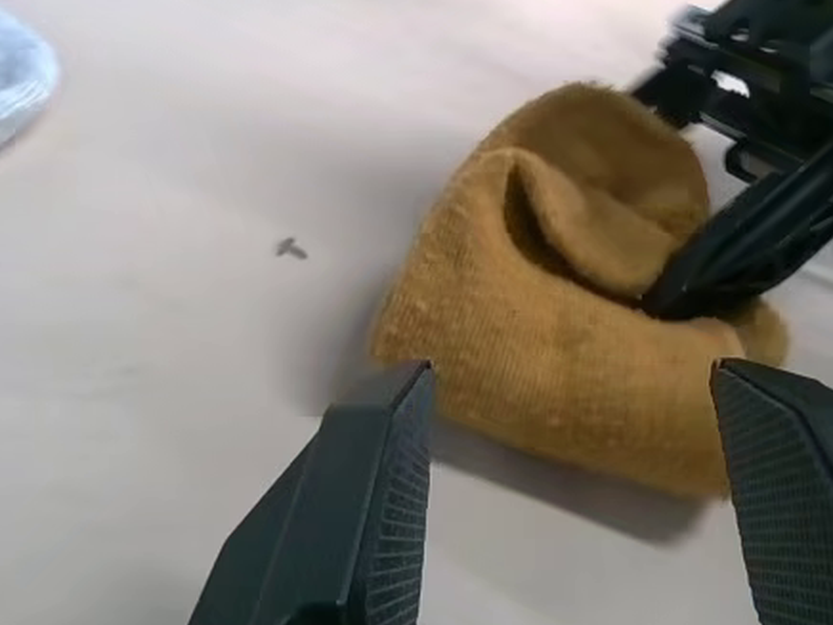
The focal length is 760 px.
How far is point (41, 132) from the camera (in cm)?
18.7
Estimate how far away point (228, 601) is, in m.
0.062
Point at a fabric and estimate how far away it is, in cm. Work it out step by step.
Position in the image: (570, 209)
Edges: (431, 212), (779, 361)
Size in pixels = sqrt((779 - 431)^2 + (361 - 212)^2) = 379 px
Real size ≈ 8.7 cm
Distance from the camera = focal length * real size / size in pixels = 760 * 8.7 / 379 = 17.4 cm
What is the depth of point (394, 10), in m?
0.289
